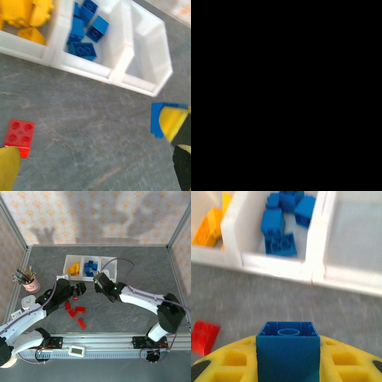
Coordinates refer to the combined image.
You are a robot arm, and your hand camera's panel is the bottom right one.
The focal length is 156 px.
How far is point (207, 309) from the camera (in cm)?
26.0
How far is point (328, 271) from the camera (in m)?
0.195
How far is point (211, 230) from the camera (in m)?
0.274
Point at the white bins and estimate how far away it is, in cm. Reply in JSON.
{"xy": [277, 267], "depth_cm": 21.6}
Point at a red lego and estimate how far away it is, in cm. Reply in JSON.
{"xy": [203, 337], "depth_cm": 22.3}
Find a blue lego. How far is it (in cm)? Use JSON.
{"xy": [288, 350], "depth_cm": 7.1}
